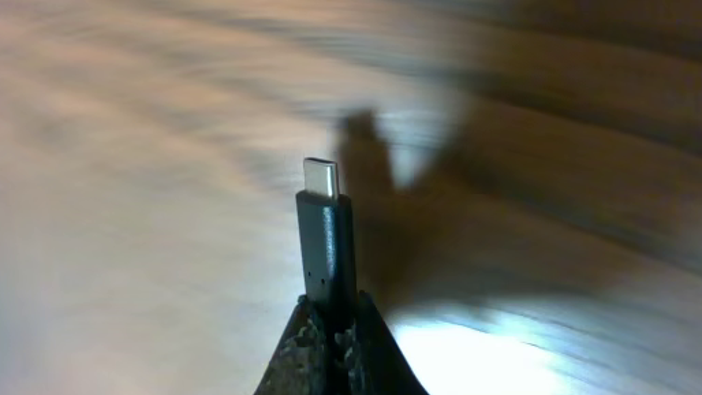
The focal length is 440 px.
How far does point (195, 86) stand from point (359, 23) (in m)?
0.041

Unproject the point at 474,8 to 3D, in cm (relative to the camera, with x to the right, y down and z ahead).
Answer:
(1.9, -2.9, 6.8)

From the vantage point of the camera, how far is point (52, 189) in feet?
0.438

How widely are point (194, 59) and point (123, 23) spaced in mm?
21

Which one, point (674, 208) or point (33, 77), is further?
point (33, 77)

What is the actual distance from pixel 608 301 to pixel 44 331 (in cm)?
20.0

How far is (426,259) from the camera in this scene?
90mm

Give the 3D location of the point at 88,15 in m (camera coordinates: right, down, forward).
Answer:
(-0.063, -0.043, 0.100)

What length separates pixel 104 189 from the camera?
0.404 ft

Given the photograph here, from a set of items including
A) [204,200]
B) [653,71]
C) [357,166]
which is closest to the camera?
[653,71]

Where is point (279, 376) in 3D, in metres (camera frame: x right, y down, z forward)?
(-0.011, 0.027, 0.068)

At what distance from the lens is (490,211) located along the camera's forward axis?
81 mm

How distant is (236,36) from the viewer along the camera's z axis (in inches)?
3.40

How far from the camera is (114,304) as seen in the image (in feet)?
0.476

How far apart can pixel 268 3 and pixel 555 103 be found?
0.053m

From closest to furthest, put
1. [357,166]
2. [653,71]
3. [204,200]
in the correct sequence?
[653,71] → [357,166] → [204,200]

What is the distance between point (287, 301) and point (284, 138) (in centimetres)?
4.3

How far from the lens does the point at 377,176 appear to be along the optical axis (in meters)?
0.087

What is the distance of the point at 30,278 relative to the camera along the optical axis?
163 millimetres

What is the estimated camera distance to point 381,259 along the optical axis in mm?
95

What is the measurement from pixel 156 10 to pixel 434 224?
7.4cm
